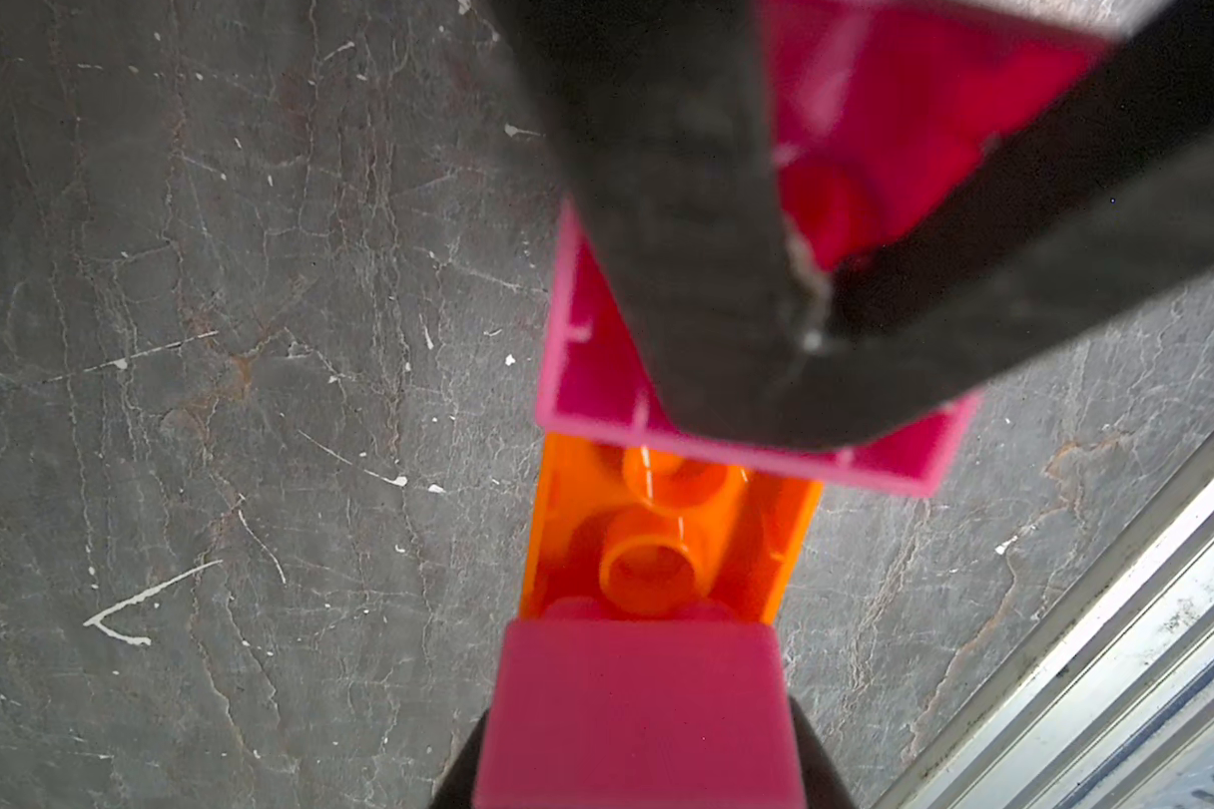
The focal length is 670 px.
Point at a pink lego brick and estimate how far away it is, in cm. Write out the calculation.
Position in the image: (637, 782)
Edges: (477, 773), (800, 779)
Apparent size = sqrt((800 - 477)^2 + (779 - 773)^2) = 323 px
Physical size ≈ 3.1 cm
Depth = focal length * physical size / apparent size = 670 * 3.1 / 323 = 6.4 cm
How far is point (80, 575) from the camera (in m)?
0.25
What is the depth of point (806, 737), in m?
0.07
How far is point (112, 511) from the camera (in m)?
0.24
